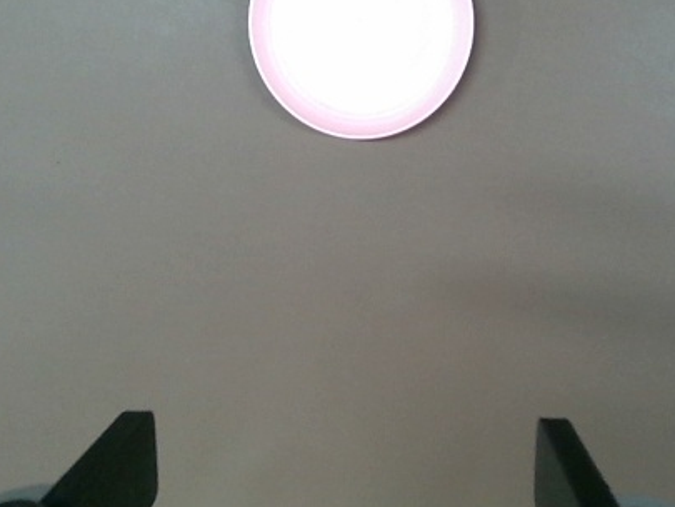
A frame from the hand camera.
- In three-dimensional space, how far apart are pixel x=475, y=289 and pixel x=537, y=85? Roughly is fine.
- 0.20 m
- At what distance from the camera does pixel x=475, y=289 appear? Roughly is fine.
- 0.63 m
- Does the camera see pixel x=537, y=85 from a shorter distance than pixel x=380, y=492? Yes or no?
- yes
- I'd like to know the distance between pixel x=384, y=362 and pixel x=479, y=220. Roughly is fine.
- 0.17 m
- Estimate the true distance between pixel x=577, y=349 and pixel x=380, y=492. Roughly is fine.
- 0.26 m
- camera to pixel x=384, y=362 distance pls
Roughly is fine.
- 0.66 m
